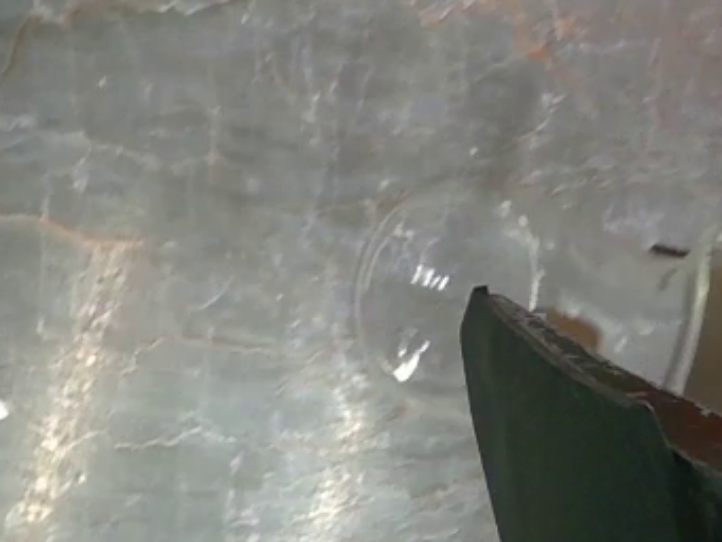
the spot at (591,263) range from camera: 38.7 cm
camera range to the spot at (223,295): 30.6 cm
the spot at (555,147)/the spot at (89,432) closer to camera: The spot at (89,432)
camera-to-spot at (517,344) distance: 12.7 cm
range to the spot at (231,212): 30.1 cm
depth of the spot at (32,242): 26.9 cm
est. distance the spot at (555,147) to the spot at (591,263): 5.3 cm
